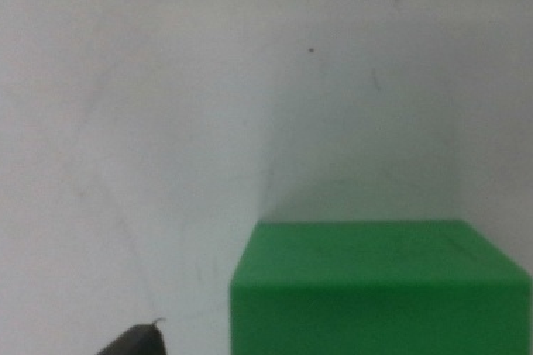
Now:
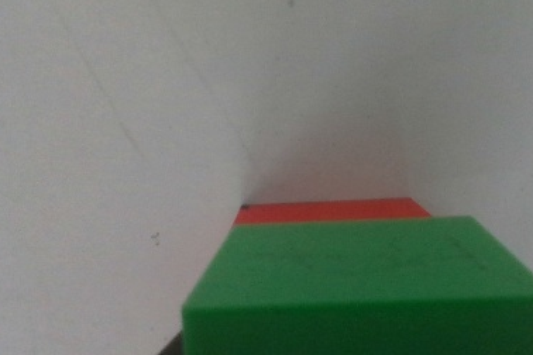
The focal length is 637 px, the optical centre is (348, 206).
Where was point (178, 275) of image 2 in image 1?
out of view
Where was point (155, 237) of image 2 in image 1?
out of view
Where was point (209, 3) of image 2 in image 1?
out of view
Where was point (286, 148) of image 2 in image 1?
out of view
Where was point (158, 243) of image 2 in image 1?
out of view
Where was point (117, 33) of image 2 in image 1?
out of view
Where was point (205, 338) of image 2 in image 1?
on the gripper
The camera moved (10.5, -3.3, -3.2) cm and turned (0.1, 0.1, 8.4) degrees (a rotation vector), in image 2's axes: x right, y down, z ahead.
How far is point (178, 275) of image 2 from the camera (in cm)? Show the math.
Match in image 1: out of view, so can't triangulate
Depth by eye ≈ 18.1 cm
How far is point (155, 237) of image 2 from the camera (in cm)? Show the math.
Match in image 1: out of view, so can't triangulate
Depth by eye ≈ 17.9 cm
